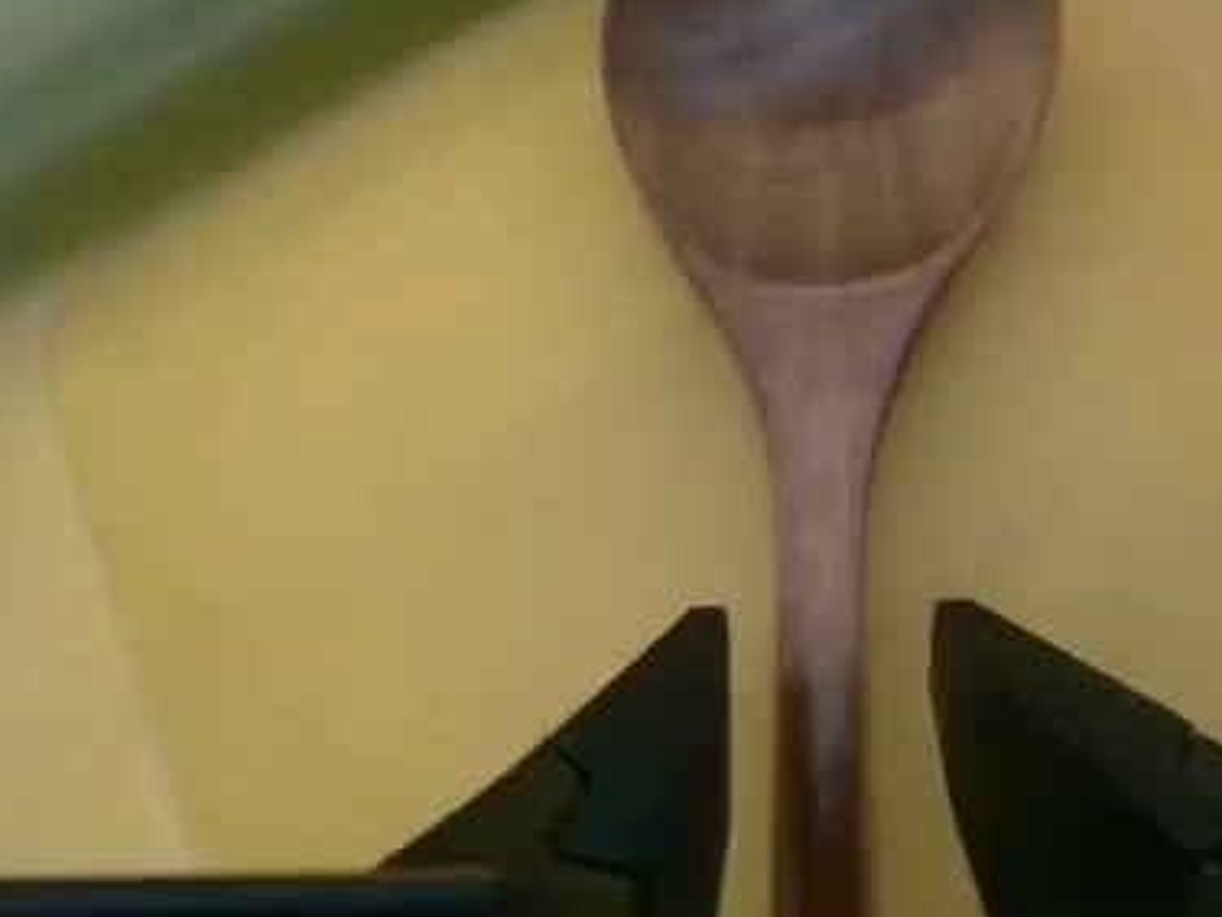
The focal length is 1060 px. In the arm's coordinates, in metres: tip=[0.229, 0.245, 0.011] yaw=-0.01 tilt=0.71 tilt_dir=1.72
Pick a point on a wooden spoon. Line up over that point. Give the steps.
Wooden spoon: pixel (833, 8)
Where the gripper would land: (825, 653)
Gap right in the image ≈ 0.004 m
Gap up in the image ≈ 0.071 m
Image right, in the arm's axes = (cos(yaw), sin(yaw)) = (cos(-0.01), sin(-0.01)) = (1.000, -0.010)
Image up, in the arm's axes = (-sin(yaw), cos(yaw)) = (0.010, 1.000)
Move = gap right × image right + gap up × image up = 0.004 × (1.000, -0.010) + 0.071 × (0.010, 1.000) = (0.005, 0.071) m
New position = tip + move = (0.229, 0.245) + (0.005, 0.071) = (0.234, 0.316) m
Distance to move = √(0.005² + 0.071²) = 0.071 m
Already lined up (within 0.02 m)? 0.071 ≥ 0.02, so no
